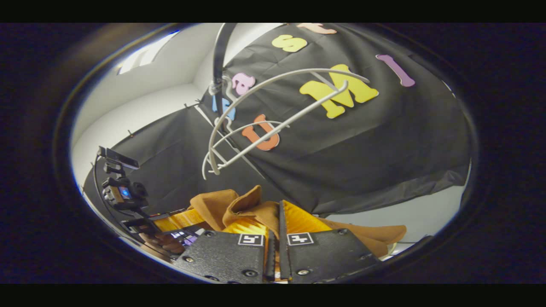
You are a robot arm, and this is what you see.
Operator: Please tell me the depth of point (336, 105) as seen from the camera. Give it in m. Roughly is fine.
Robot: 0.72 metres.
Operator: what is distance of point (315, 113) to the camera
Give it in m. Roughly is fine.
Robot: 0.86 metres.
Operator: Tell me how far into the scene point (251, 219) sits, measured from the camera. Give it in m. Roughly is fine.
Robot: 0.11 metres.
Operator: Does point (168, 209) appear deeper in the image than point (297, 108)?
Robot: Yep.
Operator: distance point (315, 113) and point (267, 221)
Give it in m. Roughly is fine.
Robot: 0.94 metres.
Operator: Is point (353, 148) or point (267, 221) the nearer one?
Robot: Point (267, 221).
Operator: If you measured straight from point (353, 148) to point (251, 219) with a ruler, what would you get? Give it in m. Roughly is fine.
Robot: 0.95 metres.
